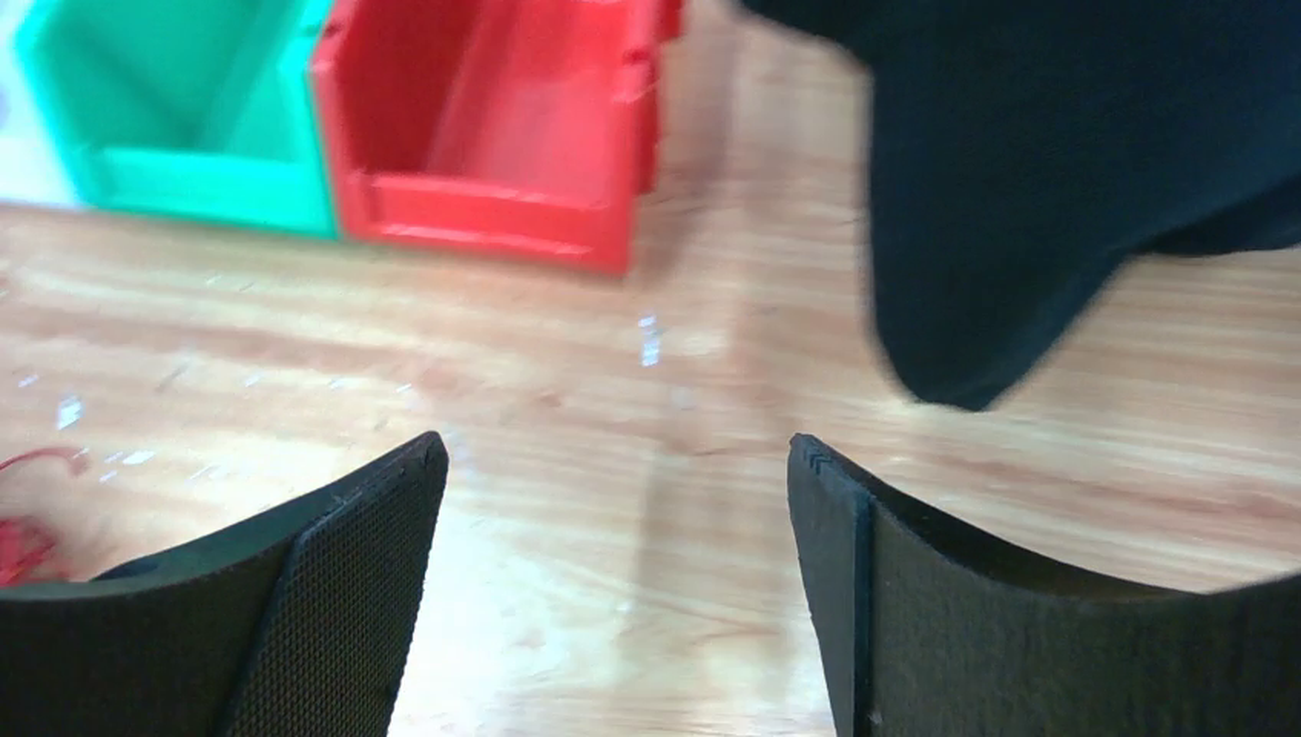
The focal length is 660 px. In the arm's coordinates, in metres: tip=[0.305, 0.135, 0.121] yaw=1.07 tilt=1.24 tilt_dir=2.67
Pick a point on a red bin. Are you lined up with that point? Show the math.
Red bin: pixel (490, 106)
Going straight down, the gripper lands at: (650, 520)
Error right in the image ≈ -0.077 m
Error up in the image ≈ 0.196 m
Image right, in the arm's axes = (cos(yaw), sin(yaw)) = (cos(1.07), sin(1.07)) = (0.480, 0.877)
Image up, in the arm's axes = (-sin(yaw), cos(yaw)) = (-0.877, 0.480)
Move = error right * image right + error up * image up = -0.077 * (0.480, 0.877) + 0.196 * (-0.877, 0.480) = (-0.209, 0.027) m
Goal = tip + move = (0.305, 0.135) + (-0.209, 0.027) = (0.096, 0.162) m
Length of the move = sqrt((-0.209)^2 + 0.027^2) = 0.211 m
Lined up (within 0.02 m)? 0.211 >= 0.02, so no
